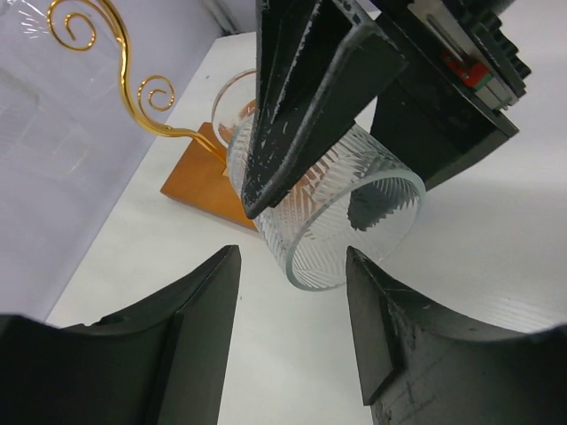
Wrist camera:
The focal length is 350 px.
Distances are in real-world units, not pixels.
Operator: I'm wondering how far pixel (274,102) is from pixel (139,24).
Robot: approximately 22.4 inches
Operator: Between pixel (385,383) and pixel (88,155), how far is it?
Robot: approximately 22.9 inches
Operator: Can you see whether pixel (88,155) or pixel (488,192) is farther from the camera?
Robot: pixel (88,155)
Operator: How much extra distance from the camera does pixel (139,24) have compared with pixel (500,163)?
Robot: approximately 10.7 inches
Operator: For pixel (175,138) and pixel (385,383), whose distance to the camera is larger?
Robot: pixel (175,138)
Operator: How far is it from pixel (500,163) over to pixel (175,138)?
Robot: approximately 17.7 inches
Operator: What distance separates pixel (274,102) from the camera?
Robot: approximately 5.0 inches
